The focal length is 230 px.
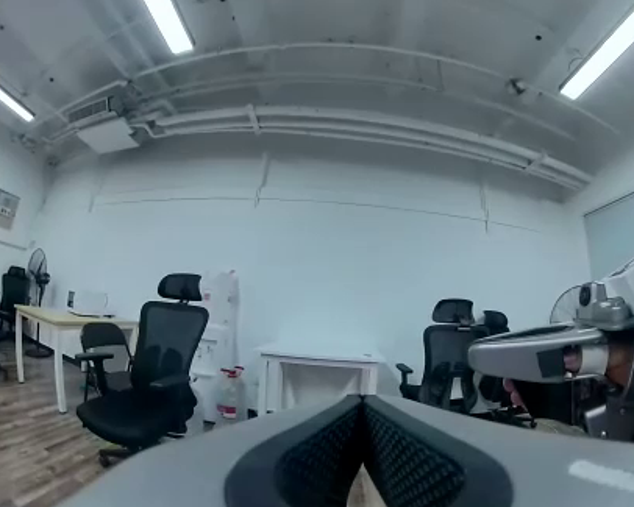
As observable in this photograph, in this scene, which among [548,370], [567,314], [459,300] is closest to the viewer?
[548,370]

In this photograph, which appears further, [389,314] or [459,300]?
[389,314]

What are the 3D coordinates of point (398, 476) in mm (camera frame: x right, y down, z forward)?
(28, 82, 60)

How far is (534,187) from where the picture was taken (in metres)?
2.199

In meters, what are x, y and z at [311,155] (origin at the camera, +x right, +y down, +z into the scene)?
(-0.073, -1.036, 2.442)

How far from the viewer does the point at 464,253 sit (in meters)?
2.035

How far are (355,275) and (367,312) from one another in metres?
0.354

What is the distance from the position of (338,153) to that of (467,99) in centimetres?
144.4

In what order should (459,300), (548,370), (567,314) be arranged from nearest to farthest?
(548,370) → (459,300) → (567,314)

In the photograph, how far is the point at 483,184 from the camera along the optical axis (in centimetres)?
223.3

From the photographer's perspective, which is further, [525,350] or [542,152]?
[542,152]

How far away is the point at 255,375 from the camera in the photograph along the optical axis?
1.930 meters

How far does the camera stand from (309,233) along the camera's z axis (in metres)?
2.206

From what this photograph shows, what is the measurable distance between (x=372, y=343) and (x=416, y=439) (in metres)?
2.028

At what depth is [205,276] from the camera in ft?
6.444

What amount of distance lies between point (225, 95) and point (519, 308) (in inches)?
154.61

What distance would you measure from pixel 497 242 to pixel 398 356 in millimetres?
1591

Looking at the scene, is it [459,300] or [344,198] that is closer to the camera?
[459,300]

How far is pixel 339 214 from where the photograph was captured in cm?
223.3

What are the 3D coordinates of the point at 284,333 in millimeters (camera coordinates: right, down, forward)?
(-294, 693, 1997)

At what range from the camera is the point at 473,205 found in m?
2.169

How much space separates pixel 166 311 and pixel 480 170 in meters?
3.230

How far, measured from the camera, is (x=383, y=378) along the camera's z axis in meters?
1.808
